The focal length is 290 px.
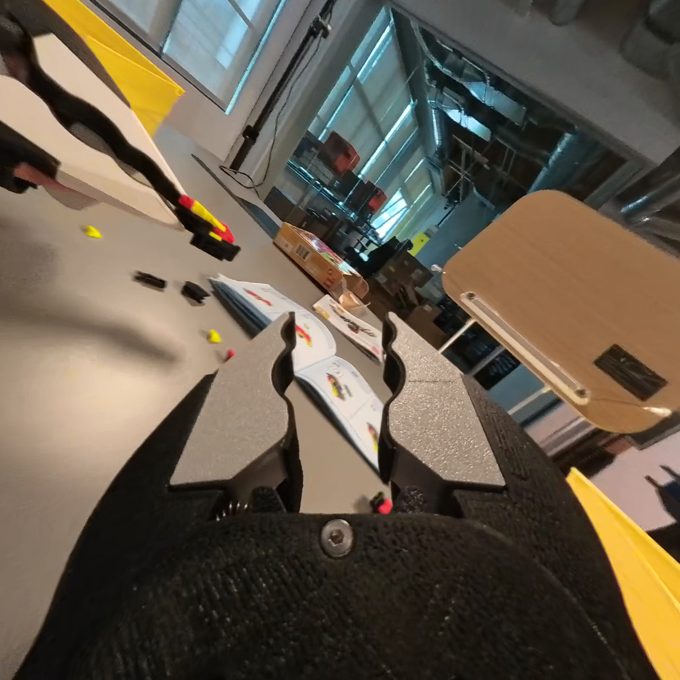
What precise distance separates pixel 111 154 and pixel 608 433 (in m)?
2.706

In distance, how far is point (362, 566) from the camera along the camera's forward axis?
0.047 metres

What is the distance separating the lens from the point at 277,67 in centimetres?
292.6

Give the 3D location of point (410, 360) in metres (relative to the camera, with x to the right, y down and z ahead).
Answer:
(0.025, 0.007, 0.100)

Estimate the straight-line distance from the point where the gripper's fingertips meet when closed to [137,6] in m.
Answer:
3.380

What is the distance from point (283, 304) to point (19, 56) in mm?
241

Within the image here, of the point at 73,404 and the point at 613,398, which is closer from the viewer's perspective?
the point at 73,404

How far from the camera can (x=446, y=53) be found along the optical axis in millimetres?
3092

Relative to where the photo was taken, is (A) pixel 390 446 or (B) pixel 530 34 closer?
(A) pixel 390 446

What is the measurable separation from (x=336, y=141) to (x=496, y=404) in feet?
14.767

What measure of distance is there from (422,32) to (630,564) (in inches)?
178.98

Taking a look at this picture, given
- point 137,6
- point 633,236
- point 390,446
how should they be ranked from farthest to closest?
point 137,6 > point 633,236 > point 390,446

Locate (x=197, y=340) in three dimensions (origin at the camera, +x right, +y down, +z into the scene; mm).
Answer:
(-110, 0, 220)

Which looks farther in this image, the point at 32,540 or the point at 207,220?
the point at 207,220

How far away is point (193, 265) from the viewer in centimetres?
29.9

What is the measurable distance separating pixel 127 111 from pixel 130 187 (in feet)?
0.162

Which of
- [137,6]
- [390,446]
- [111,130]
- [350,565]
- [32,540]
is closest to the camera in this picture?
[350,565]

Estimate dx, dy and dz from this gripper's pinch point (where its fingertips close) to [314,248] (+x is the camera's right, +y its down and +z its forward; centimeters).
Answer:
(-4.7, -15.8, 38.4)

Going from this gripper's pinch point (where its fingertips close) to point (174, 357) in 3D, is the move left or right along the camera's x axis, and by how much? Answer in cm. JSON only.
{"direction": "left", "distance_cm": 11.2}

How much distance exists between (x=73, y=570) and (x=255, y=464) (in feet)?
0.109

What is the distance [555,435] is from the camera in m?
3.645

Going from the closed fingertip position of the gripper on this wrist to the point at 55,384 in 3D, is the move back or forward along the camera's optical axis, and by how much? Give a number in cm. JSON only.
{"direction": "back", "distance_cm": 1.8}

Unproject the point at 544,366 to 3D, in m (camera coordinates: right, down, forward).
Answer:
(0.282, 0.037, 0.393)

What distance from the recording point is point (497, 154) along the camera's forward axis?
4.384 metres

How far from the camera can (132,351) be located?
6.93 inches

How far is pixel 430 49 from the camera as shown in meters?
3.177

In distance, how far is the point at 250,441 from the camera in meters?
0.072
